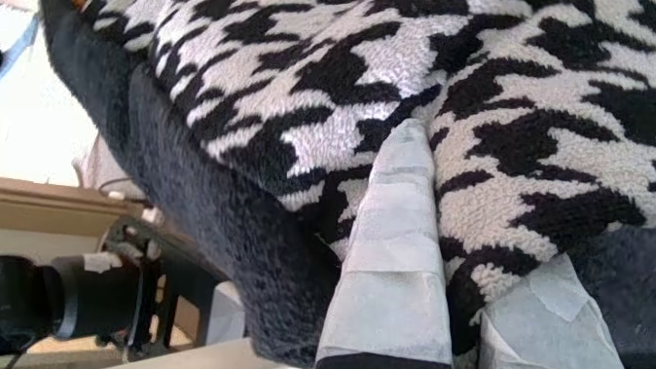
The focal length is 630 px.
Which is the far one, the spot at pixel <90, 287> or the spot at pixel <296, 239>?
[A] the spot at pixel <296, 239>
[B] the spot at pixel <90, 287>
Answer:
[B]
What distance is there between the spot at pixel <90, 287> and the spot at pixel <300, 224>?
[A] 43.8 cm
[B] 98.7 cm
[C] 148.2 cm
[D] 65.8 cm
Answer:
[D]
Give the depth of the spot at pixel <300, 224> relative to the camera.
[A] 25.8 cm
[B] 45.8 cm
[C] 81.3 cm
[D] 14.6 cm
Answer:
[D]
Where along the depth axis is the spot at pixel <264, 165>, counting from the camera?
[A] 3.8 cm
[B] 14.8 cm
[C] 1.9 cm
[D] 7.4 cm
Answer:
[B]
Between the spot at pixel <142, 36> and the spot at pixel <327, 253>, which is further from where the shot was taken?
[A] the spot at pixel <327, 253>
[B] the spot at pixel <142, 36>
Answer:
[B]
